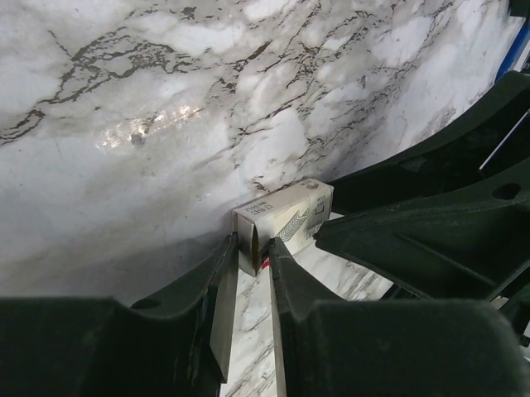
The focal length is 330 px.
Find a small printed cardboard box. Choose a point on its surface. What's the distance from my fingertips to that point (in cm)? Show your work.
Where the fingertips would meet: at (253, 243), depth ≈ 14.9 cm
Small printed cardboard box: at (291, 214), depth ≈ 15.4 cm
Ahead = object depth − fingertip depth = 15.4 − 14.9 = 0.5 cm
Right of the fingertips ≈ 1.8 cm
Down from the fingertips ≈ -1.3 cm
Total distance = √(ahead² + right² + down²) = √(0.5² + 1.8² + (-1.3)²) = 2.3 cm
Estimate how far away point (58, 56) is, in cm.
8.0
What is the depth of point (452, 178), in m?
0.175
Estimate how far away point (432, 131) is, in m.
0.306
